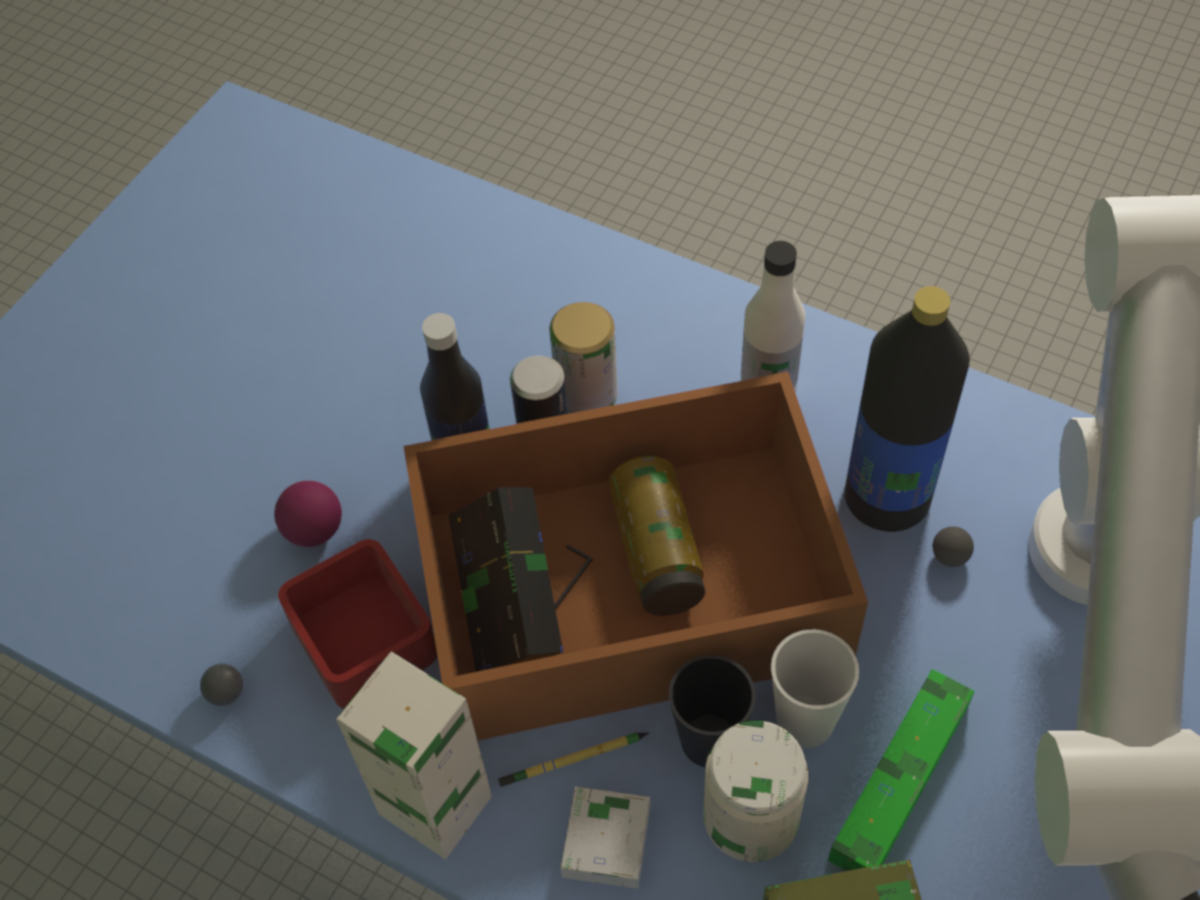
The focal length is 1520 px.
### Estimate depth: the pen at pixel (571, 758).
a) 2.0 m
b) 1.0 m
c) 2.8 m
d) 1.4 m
d)

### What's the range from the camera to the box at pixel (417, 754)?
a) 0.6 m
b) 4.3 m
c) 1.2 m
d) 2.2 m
c)

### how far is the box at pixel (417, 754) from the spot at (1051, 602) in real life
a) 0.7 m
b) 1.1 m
a)

